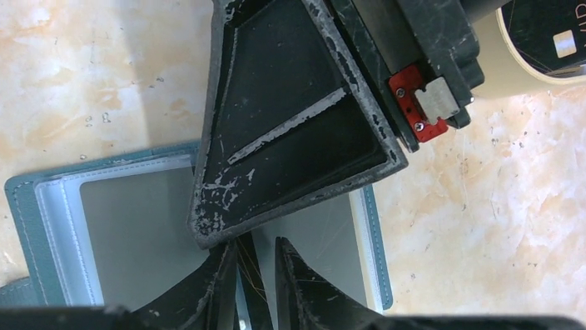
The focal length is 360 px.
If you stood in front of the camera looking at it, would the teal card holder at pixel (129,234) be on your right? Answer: Yes.
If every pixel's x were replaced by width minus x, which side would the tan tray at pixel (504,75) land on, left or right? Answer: Left.
